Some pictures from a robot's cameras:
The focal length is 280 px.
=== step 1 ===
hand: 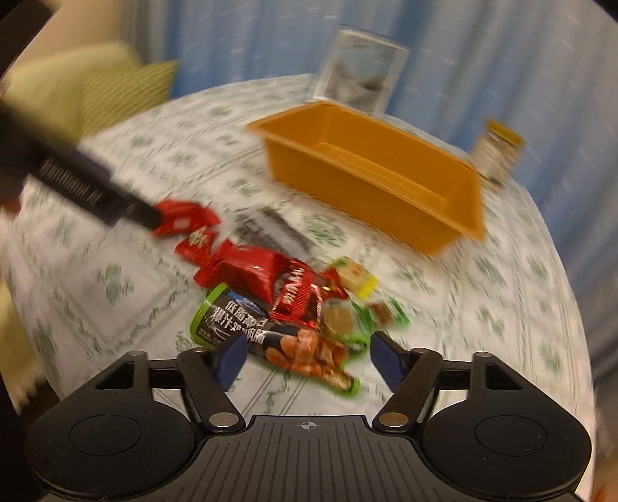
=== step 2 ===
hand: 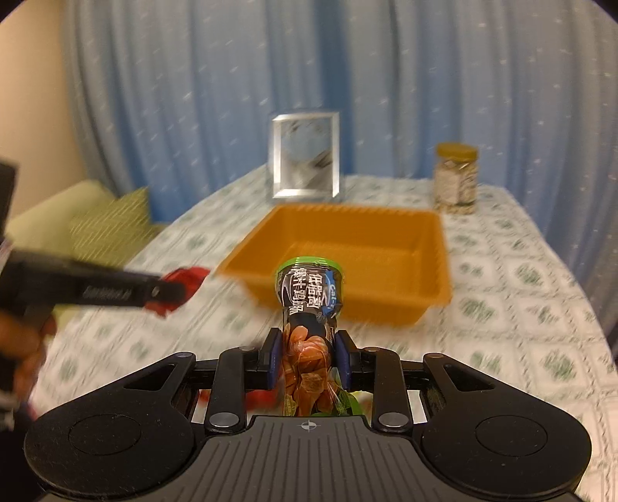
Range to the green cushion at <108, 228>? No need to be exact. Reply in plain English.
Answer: That's 898 millimetres.
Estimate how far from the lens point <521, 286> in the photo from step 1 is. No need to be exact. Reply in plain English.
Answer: Somewhere near 306 millimetres.
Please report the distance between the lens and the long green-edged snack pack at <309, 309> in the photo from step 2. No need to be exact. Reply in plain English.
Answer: About 149 millimetres.
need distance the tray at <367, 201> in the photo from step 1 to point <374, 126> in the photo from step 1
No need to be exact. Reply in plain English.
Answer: They're about 192 millimetres apart.
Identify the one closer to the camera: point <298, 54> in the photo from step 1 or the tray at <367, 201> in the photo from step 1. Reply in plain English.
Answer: Should be the tray at <367, 201> in the photo from step 1.
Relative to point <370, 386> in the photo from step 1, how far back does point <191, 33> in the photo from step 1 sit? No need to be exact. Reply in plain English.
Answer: Looks like 645 millimetres.
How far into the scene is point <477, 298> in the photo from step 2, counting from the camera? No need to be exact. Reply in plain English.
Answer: Close to 340 millimetres.
